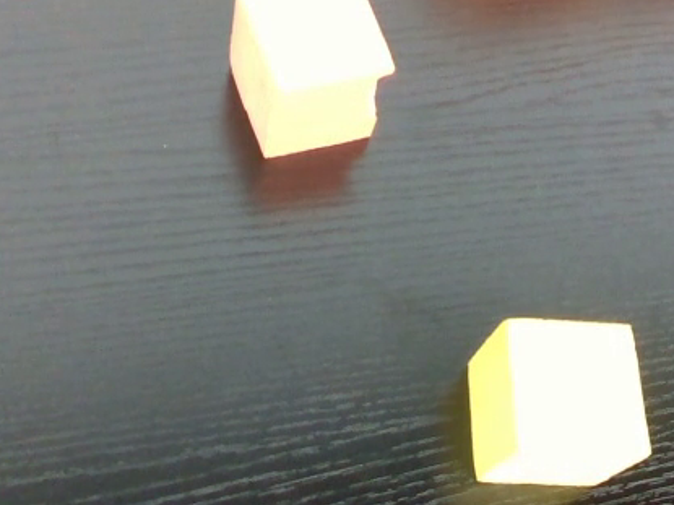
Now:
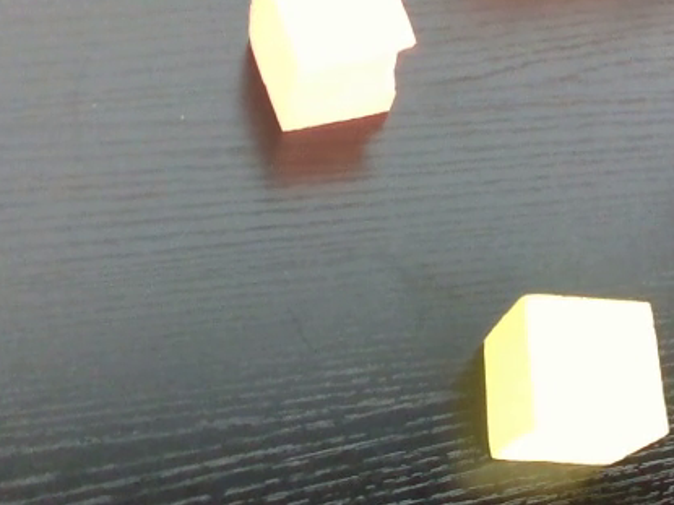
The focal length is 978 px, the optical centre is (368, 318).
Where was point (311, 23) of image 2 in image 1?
[290, 52]
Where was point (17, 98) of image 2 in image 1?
out of view
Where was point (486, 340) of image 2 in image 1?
[470, 363]
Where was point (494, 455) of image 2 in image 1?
[480, 478]
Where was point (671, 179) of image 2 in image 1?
[651, 199]
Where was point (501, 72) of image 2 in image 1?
[481, 96]
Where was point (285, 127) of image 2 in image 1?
[267, 154]
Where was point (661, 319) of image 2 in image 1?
[644, 339]
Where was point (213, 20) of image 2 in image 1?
[195, 49]
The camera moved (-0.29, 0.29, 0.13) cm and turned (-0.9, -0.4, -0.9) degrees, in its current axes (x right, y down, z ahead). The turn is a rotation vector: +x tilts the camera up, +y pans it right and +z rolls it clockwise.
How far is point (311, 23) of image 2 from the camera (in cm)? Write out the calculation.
Same point in image 1: (290, 52)
Lens distortion: small
With the camera's turn undone = (290, 52) rotated by (0.9, 0.4, 0.9) degrees = (301, 34)
Shift in y = 34 − 23 = 11 px
Pixels from centre = 34 − 318 = -284 px
Depth = (focal length × move down − pixels from centre × move ahead) / shift = (978 × 0.29 − (-284) × 0.13) / 11 = (283.62 − (-36.92)) / 11 = 320.54 / 11 = 29.1 cm
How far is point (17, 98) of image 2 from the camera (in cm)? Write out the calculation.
Same point in image 1: out of view, so can't triangulate
Depth by eye ≈ 29.9 cm
